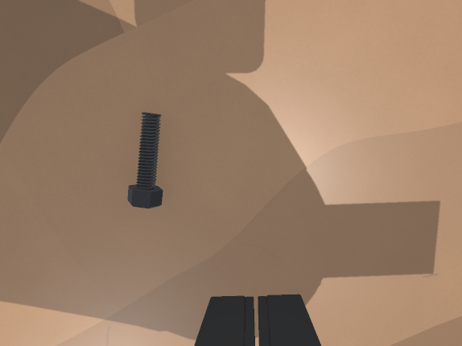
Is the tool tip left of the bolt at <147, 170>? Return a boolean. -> false
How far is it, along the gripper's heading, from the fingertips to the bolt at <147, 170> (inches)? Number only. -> 0.9
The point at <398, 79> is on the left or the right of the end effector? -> right
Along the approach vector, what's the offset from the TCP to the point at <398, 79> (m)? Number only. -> 0.033
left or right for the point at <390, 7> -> right
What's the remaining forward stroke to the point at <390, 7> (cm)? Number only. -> 3.4
